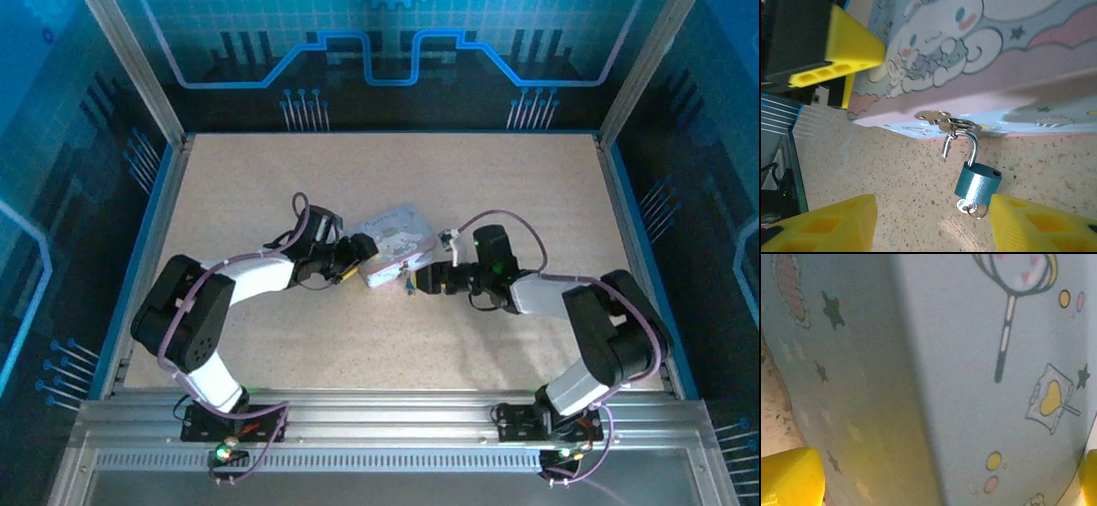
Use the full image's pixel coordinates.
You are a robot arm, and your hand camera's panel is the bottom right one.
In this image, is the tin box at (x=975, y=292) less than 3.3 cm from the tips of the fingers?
no
